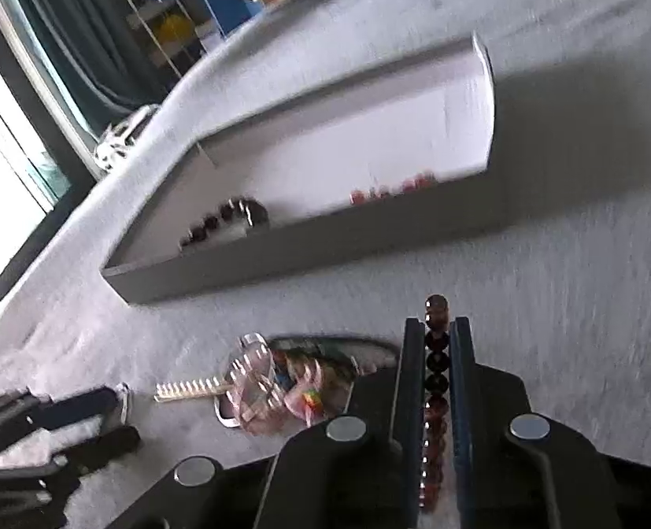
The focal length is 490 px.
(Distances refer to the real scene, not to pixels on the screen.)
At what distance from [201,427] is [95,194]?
0.492m

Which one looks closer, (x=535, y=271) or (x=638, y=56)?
(x=535, y=271)

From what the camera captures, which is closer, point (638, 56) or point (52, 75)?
point (638, 56)

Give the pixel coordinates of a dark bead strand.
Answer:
(435, 371)

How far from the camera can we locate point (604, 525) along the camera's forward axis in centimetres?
5.0

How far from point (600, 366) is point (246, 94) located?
0.596 m

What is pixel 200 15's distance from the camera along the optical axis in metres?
2.095

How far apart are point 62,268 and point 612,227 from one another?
536mm

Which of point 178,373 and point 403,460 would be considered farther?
point 178,373

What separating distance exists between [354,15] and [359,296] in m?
0.642

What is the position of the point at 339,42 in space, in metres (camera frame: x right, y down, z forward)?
(0.010, -0.311, 0.634)

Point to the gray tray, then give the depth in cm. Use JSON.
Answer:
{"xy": [312, 253], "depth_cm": 26.9}

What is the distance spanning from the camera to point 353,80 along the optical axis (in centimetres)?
38.7

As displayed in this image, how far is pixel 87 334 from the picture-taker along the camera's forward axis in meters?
0.370

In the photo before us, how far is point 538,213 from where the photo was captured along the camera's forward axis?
0.223 meters

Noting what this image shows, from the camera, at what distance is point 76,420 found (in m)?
0.269

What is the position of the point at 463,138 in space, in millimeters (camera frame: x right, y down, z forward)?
(89, -83, 300)

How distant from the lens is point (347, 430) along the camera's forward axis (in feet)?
0.258

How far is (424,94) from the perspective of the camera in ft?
1.202
